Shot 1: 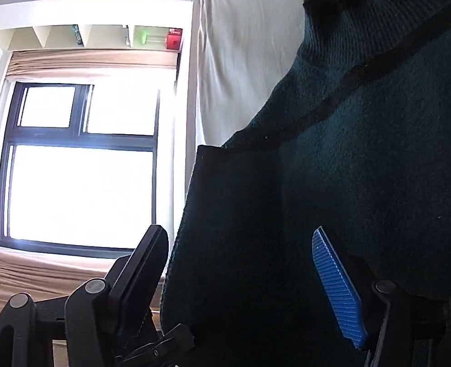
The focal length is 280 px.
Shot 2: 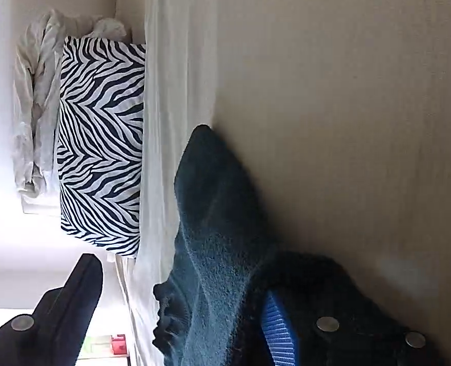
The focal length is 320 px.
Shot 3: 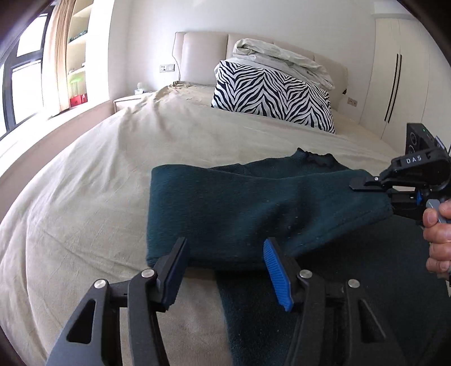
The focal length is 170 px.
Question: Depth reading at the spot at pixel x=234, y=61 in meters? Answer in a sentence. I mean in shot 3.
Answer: From where the picture was taken, the spot at pixel x=234, y=61 is about 0.7 m away.

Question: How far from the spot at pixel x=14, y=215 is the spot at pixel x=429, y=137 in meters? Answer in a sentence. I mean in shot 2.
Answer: Taking depth into account, the spot at pixel x=429, y=137 and the spot at pixel x=14, y=215 are 2.7 m apart.

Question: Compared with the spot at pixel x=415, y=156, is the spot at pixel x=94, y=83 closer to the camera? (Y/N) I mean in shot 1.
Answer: N.

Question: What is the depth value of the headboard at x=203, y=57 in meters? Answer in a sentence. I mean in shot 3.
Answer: The headboard at x=203, y=57 appears at a camera distance of 1.3 m.

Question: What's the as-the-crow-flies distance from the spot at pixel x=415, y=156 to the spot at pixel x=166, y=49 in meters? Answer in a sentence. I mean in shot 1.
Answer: A straight line from the spot at pixel x=415, y=156 to the spot at pixel x=166, y=49 would be 3.0 m long.

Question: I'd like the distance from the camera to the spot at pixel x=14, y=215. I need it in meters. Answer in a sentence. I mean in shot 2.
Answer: The range from the camera to the spot at pixel x=14, y=215 is 2.1 m.

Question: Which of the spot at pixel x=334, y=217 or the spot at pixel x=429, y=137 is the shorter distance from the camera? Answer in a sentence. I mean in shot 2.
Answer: Of the two, the spot at pixel x=334, y=217 and the spot at pixel x=429, y=137, the one nearest the camera is the spot at pixel x=429, y=137.

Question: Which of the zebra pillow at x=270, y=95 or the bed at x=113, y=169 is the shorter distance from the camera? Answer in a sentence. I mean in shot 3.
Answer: Comparing the zebra pillow at x=270, y=95 with the bed at x=113, y=169, the nearer to the camera is the bed.

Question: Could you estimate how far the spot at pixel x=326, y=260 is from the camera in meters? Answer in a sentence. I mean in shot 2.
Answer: The spot at pixel x=326, y=260 sits 0.1 m from the camera.

